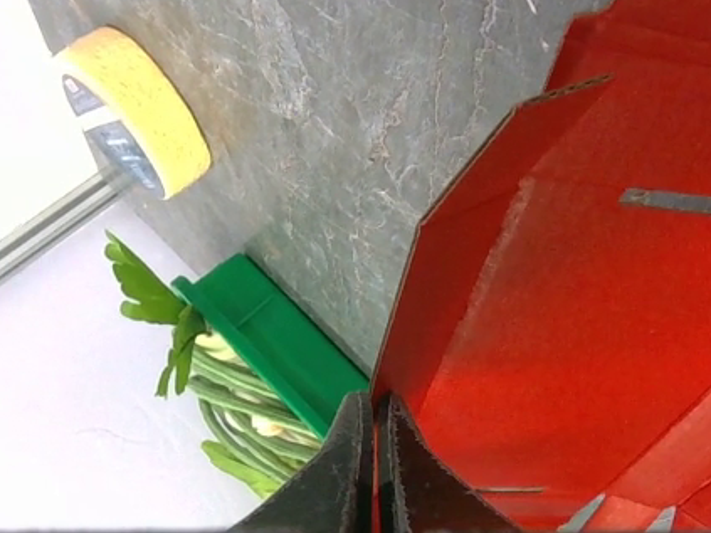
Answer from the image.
- If the camera had to dodge the tape roll, which way should it dodge, right or left?
- Right.
- If you stood opposite the camera facing the lens, which side is the tape roll on, left or right?
- Right.
